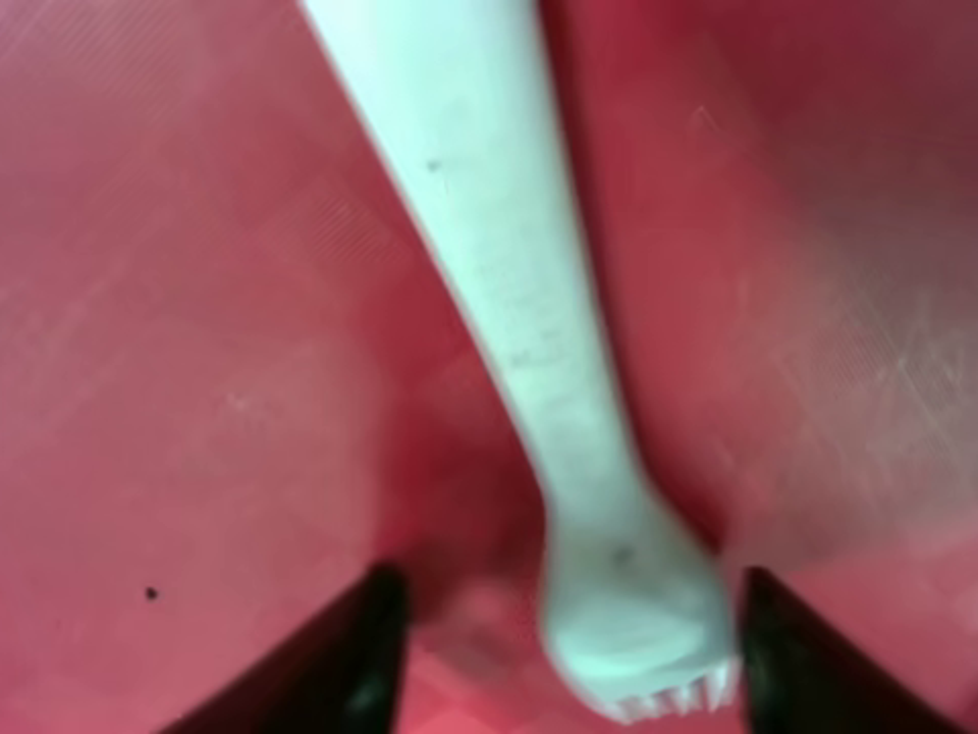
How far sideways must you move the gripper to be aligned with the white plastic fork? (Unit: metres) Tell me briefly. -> 0.012 metres to the left, approximately.
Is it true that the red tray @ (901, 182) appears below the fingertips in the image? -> No.
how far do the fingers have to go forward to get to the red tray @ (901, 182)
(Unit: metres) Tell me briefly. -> 0.007 metres ahead.
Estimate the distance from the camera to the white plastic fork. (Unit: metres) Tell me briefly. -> Maybe 0.062 metres.
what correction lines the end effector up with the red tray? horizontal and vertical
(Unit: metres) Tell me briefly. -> About 0.039 metres to the right and 0.058 metres up.
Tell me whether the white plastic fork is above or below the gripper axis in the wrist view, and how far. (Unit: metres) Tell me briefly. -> 0.071 metres up in the wrist view.
